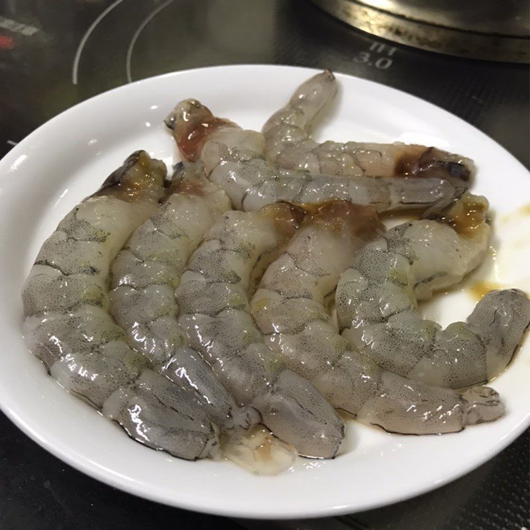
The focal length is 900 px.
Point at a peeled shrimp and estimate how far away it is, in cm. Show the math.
Position in the image: (91, 326)
Opposite edges: (81, 204), (142, 442)
Size in pixels = sqrt((142 - 81)**2 + (442 - 204)**2) = 246 px
Actual size ~ 7.0 cm
Distance from the camera = focal length * actual size / size in pixels = 900 * 7.0 / 246 = 25.6 cm
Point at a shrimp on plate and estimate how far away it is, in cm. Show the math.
Position in the image: (161, 311)
Opposite edges: (177, 165), (240, 464)
Size in pixels = sqrt((240 - 177)**2 + (464 - 165)**2) = 306 px
Actual size ~ 9.0 cm
Distance from the camera = focal length * actual size / size in pixels = 900 * 9.0 / 306 = 26.5 cm
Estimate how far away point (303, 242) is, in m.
0.28
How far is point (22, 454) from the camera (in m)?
0.27
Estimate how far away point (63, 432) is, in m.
0.24
